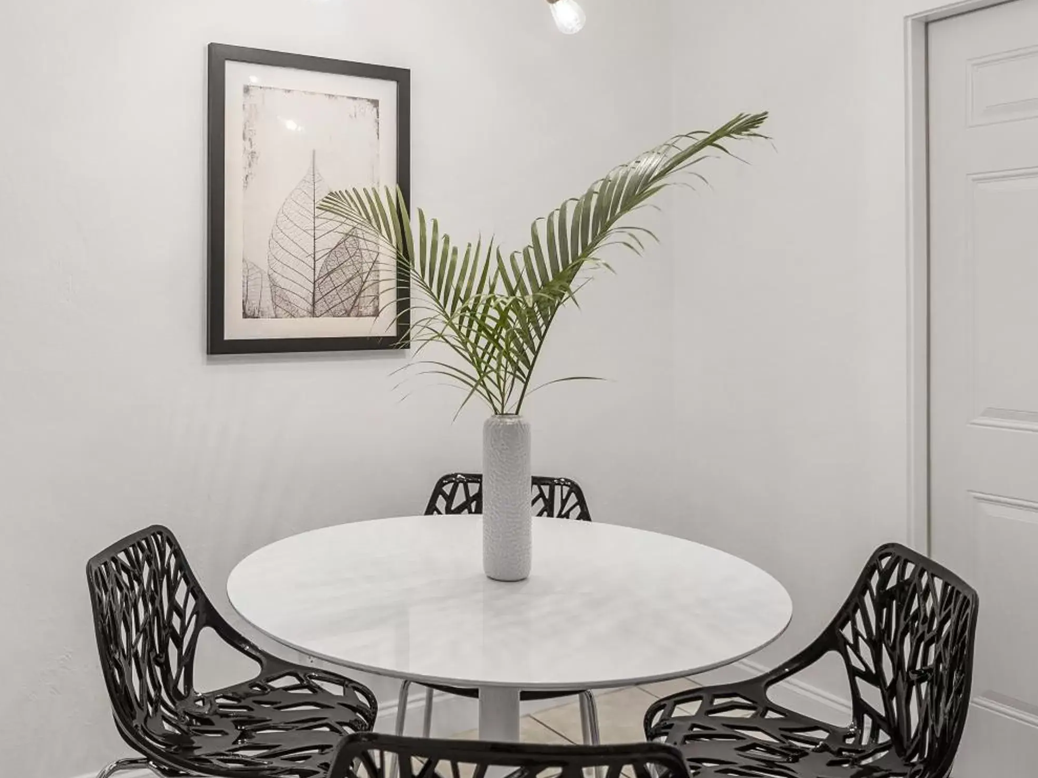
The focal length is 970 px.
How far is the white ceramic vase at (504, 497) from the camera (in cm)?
190.0
